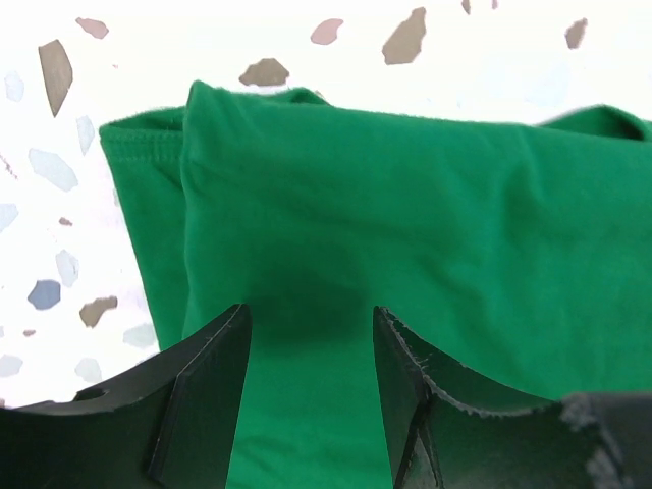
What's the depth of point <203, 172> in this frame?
5.1 inches
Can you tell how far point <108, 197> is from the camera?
6.4 inches
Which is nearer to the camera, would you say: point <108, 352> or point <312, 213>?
Point <312, 213>
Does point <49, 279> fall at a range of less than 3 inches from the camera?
No
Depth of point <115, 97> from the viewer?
6.1 inches
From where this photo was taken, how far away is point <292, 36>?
6.1 inches
